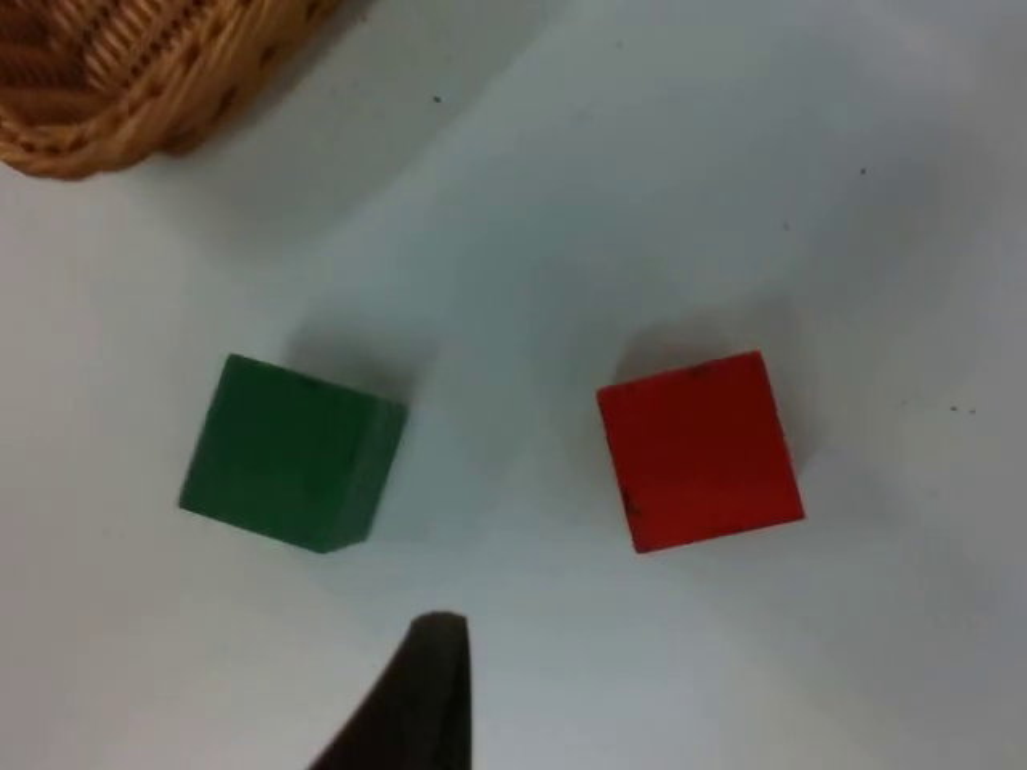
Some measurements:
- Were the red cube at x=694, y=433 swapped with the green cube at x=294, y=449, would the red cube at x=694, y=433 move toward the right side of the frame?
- no
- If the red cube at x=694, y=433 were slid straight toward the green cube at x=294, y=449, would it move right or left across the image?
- left
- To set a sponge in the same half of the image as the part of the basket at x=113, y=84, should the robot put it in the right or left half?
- left
